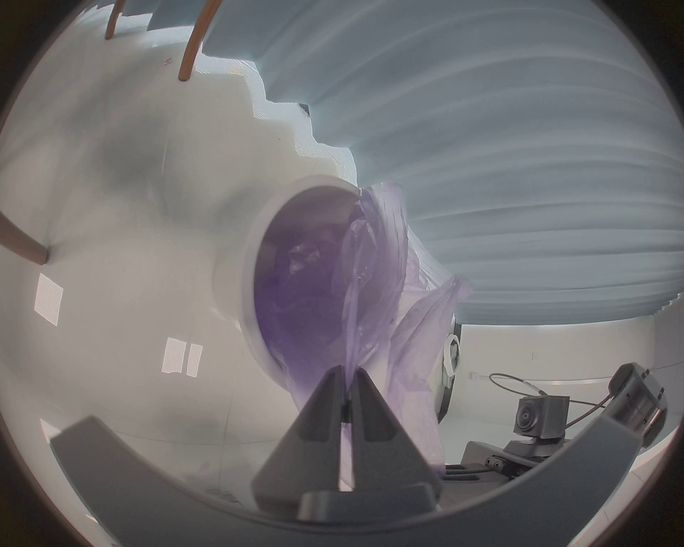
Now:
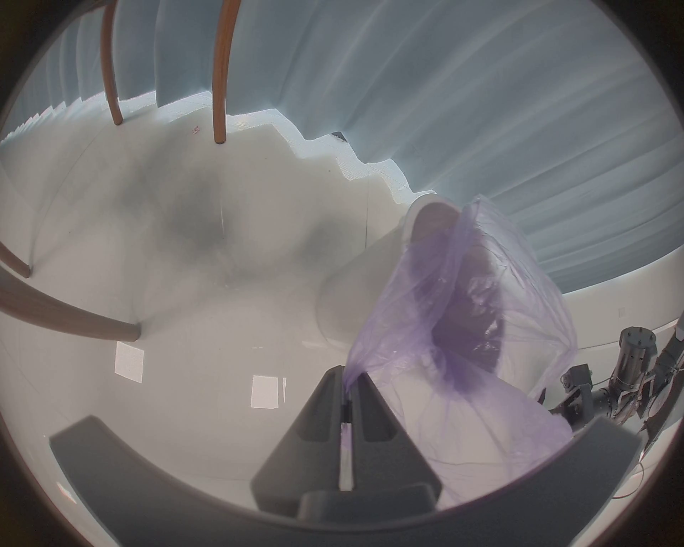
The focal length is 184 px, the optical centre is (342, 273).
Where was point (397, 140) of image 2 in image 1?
[359, 132]
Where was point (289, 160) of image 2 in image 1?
[243, 115]
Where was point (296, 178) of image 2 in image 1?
[242, 136]
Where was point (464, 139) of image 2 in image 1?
[423, 151]
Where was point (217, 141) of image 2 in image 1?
[180, 77]
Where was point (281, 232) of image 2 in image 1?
[205, 184]
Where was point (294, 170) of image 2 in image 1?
[243, 127]
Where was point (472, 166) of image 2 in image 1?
[425, 182]
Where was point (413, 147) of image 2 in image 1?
[373, 143]
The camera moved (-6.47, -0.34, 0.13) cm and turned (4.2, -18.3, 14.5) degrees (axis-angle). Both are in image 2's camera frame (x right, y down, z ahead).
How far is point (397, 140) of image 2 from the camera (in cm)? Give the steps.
In image 1: (359, 132)
Lens distortion: too large to triangulate
Estimated depth ~ 43.8 cm
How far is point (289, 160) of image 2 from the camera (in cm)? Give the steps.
In image 1: (243, 115)
Lens distortion: too large to triangulate
Estimated depth ~ 39.8 cm
